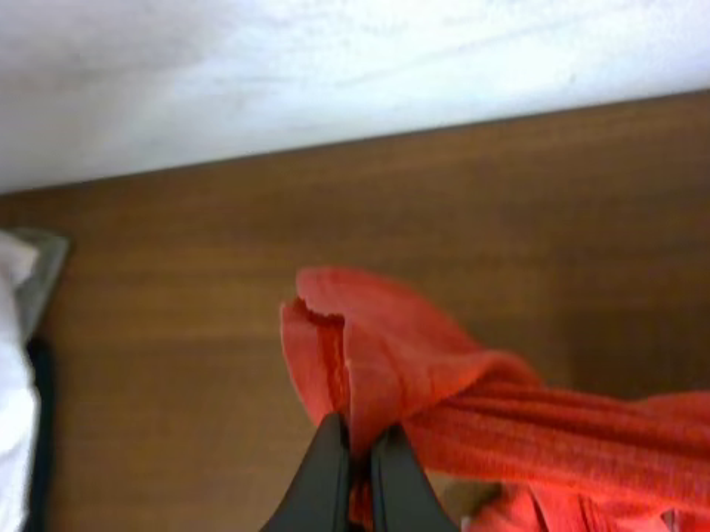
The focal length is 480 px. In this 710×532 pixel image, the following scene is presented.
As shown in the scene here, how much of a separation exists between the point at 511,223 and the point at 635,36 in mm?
135

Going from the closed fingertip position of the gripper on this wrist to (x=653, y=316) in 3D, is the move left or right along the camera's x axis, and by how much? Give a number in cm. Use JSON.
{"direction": "right", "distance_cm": 19.0}

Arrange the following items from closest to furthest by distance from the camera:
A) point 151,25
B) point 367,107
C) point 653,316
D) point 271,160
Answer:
point 151,25, point 653,316, point 367,107, point 271,160

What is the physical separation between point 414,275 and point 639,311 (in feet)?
0.487

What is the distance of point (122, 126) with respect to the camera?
35.9 cm

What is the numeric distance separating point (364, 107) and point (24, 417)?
0.342 m

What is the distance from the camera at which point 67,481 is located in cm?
36.8

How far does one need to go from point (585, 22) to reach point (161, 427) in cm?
39.2

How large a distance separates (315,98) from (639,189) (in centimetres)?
23.2

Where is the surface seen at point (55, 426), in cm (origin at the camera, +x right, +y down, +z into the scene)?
(-23.9, 12.8, 38.4)

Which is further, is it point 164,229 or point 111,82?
point 164,229

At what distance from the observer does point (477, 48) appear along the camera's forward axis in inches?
11.49

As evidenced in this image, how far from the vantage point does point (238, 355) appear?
1.188ft

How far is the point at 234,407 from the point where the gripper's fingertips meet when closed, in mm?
281

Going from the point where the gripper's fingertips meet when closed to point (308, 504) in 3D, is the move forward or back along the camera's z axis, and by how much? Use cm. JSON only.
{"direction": "back", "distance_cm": 3.4}

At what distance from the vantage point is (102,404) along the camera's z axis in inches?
14.89

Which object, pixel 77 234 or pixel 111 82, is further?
pixel 77 234

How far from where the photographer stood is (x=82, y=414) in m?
0.381

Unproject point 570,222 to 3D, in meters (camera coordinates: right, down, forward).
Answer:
(0.149, -0.030, 0.330)

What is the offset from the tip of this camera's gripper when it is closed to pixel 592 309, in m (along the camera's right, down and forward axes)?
(0.155, -0.005, 0.216)

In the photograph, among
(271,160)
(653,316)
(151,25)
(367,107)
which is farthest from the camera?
(271,160)

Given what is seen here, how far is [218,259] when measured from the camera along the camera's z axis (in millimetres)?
388

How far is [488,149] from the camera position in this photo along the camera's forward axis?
1.176 feet

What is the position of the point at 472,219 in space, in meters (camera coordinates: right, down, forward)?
(0.085, -0.034, 0.347)

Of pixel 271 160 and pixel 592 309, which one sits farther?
pixel 271 160

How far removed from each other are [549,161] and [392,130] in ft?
0.395

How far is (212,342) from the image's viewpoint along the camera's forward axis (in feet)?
1.215
